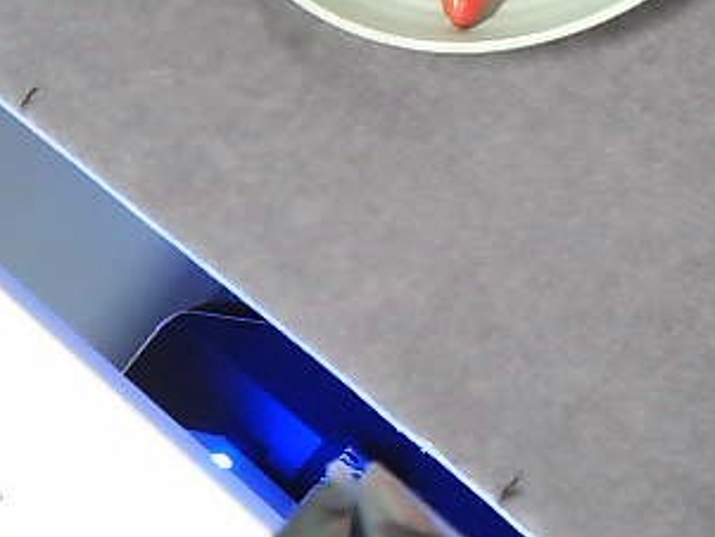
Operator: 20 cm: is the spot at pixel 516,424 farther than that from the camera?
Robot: Yep.
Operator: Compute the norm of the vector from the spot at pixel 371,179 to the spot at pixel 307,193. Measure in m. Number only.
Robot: 0.022
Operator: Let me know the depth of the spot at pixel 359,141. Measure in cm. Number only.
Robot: 35.9
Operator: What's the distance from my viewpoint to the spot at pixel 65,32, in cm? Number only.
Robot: 39.0
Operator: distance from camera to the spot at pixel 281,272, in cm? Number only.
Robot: 35.9
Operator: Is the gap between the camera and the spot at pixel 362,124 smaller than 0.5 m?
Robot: Yep.
